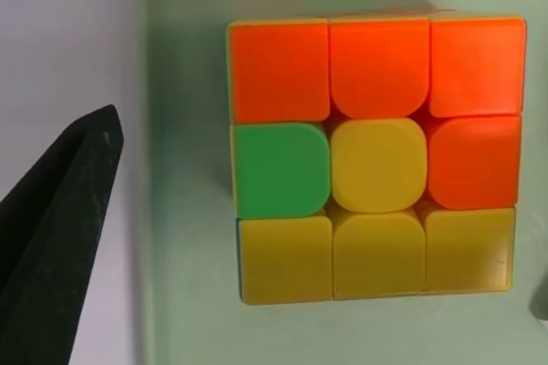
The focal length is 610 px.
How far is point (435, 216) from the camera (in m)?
0.120
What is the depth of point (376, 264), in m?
0.121
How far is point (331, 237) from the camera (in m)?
0.119
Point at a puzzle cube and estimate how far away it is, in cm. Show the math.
Position in the image: (378, 166)
Endpoints: (233, 163), (520, 151)
Apparent size = √((520 − 233)² + (163 − 151)²) = 287 px
Physical size ≈ 5.6 cm
Depth = focal length × physical size ÷ apparent size = 610 × 5.6 ÷ 287 = 11.9 cm
